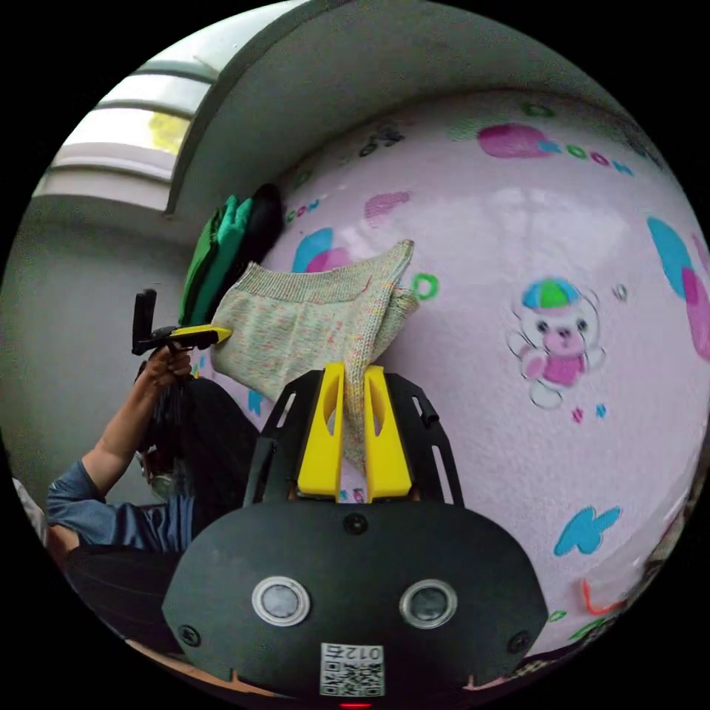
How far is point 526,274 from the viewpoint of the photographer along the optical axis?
0.591 feet

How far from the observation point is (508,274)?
0.182 meters

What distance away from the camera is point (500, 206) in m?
0.197

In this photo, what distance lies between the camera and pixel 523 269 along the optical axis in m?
0.181

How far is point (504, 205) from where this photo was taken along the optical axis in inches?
7.58
